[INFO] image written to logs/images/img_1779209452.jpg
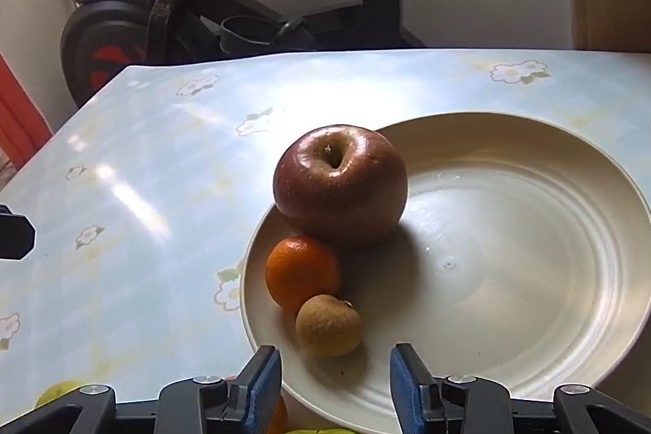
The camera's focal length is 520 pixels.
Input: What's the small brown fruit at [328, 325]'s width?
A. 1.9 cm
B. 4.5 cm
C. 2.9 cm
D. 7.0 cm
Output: C
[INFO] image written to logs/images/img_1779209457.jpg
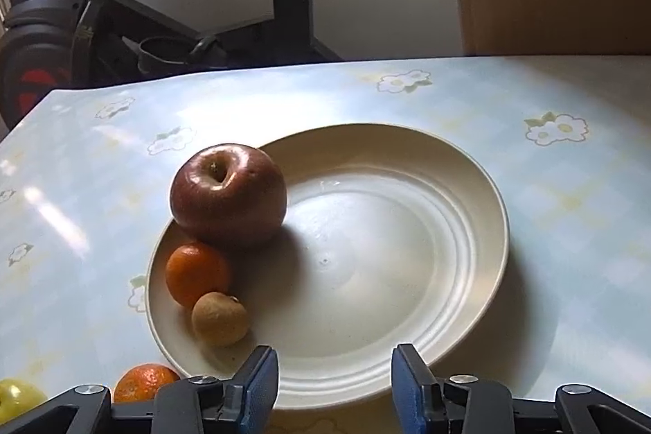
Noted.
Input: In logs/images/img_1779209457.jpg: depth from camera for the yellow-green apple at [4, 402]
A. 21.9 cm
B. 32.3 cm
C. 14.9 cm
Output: A
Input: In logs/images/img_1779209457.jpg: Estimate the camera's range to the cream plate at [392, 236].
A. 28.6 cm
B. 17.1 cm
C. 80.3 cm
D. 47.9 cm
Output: A
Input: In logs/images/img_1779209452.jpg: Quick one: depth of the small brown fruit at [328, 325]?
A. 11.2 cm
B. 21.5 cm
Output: B
